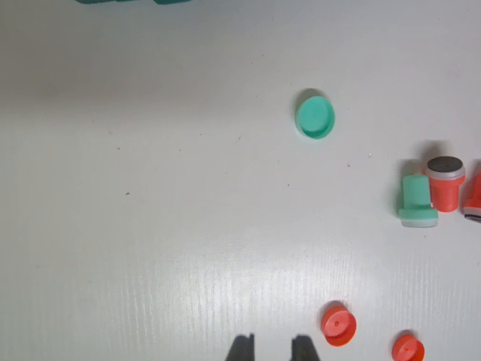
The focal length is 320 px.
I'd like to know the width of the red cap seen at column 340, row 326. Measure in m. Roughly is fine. Close to 0.03m.
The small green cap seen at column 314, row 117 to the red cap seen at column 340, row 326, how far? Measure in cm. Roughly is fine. Close to 15cm.
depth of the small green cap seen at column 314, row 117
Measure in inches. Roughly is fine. It's 9in away.
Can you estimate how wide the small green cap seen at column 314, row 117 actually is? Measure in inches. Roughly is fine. Best guess: 1in.
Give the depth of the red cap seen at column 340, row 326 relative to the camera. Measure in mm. The red cap seen at column 340, row 326 sits about 245mm away.
